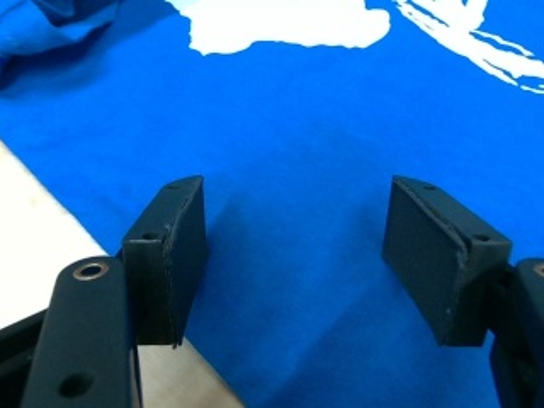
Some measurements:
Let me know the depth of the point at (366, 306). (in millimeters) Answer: 96 millimeters.
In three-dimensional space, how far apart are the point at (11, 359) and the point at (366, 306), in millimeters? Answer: 77 millimeters.
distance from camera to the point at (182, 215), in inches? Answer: 3.1 inches.
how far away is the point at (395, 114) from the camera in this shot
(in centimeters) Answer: 12.5 centimeters.
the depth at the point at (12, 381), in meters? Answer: 0.060 meters.
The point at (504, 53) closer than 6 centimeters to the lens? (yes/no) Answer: No.
